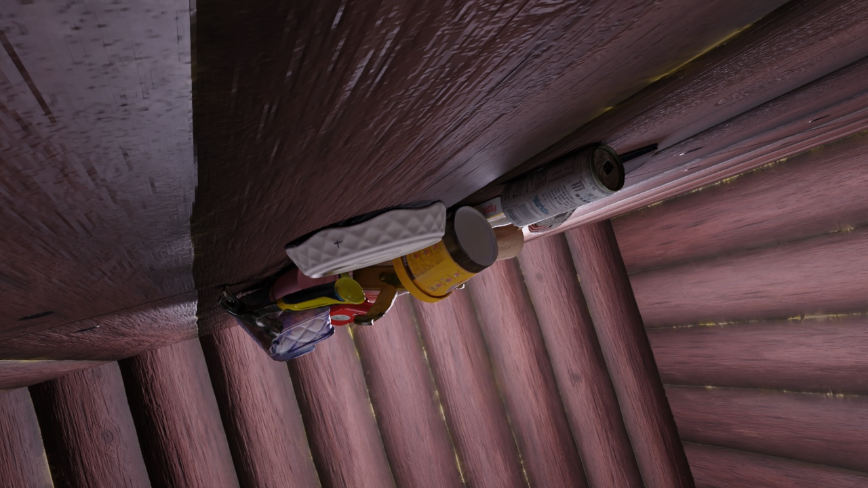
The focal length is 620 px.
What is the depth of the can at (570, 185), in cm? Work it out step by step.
Edges: (502, 210), (621, 161)
Physical span parallel to the image plane ≈ 15.0 cm
Span in pixels = √((621 - 502)² + (210 - 161)²) = 129 px
Depth = focal length · physical span / span in pixels = 620 · 15.0 / 129 = 72.1 cm
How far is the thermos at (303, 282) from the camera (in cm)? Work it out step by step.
Edges: (270, 300), (337, 275)
Physical span parallel to the image plane ≈ 11.6 cm
Span in pixels = √((337 - 270)² + (300 - 275)²) = 72 px
Depth = focal length · physical span / span in pixels = 620 · 11.6 / 72 = 99.9 cm
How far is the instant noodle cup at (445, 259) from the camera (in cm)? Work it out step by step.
Edges: (407, 291), (489, 223)
Physical span parallel to the image plane ≈ 15.3 cm
Span in pixels = √((489 - 407)² + (291 - 223)²) = 107 px
Depth = focal length · physical span / span in pixels = 620 · 15.3 / 107 = 88.7 cm
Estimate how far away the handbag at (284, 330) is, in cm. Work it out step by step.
Edges: (238, 324), (329, 309)
Physical span parallel to the image plane ≈ 17.1 cm
Span in pixels = √((329 - 238)² + (324 - 309)²) = 92 px
Depth = focal length · physical span / span in pixels = 620 · 17.1 / 92 = 115.2 cm
